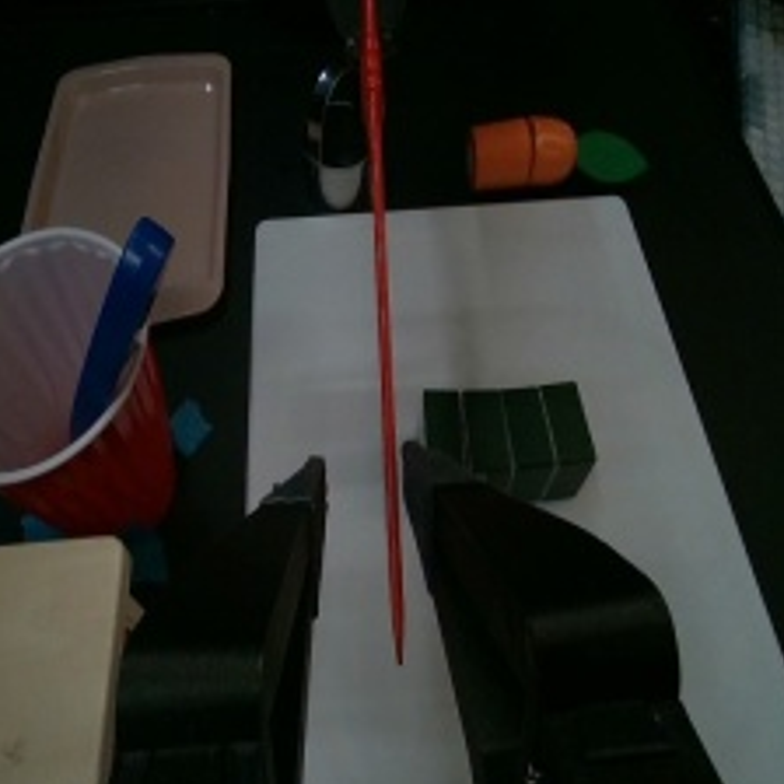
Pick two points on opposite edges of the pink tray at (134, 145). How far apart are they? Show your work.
Real span ≈ 15.2 cm
Edge pixels: (31, 179), (224, 189)
Span in pixels = √((224 − 31)² + (189 − 179)²) = 193 px
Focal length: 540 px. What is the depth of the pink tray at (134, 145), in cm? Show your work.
Distance = focal length × real span / span in pixels = 540 × 15.2 / 193 = 42.5 cm
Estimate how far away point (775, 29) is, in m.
0.648
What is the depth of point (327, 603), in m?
0.303
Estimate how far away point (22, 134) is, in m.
0.466
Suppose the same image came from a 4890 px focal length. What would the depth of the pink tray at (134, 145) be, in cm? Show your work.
Distance = focal length × real span / span in pixels = 4890 × 15.2 / 193 = 385.1 cm
